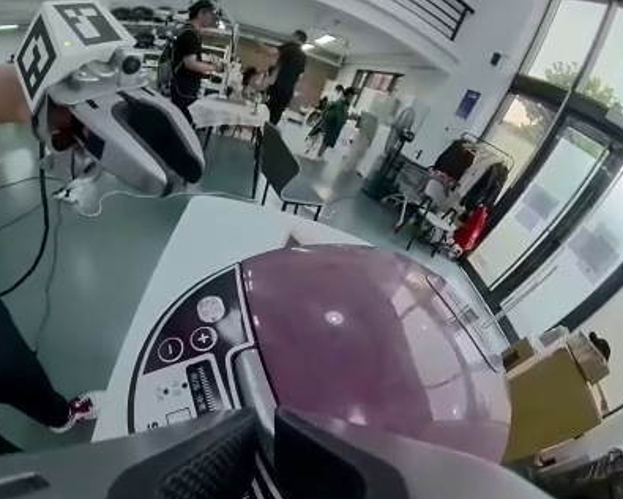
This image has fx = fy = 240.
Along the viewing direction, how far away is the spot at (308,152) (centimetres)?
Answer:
465 cm
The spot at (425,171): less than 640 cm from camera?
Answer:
yes
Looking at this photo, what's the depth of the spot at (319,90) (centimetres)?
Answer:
500 cm
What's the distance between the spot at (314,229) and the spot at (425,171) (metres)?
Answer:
3.45 m
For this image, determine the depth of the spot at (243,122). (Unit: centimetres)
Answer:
191 cm
